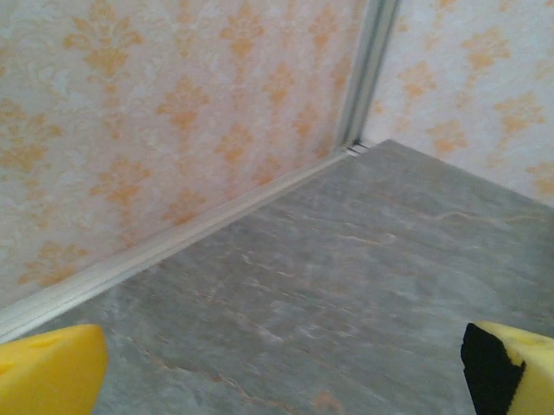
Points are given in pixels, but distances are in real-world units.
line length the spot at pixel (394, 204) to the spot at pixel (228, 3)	27.7 cm
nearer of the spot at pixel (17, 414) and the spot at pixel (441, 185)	the spot at pixel (17, 414)
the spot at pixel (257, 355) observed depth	24.6 cm
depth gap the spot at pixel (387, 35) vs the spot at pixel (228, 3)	19.8 cm
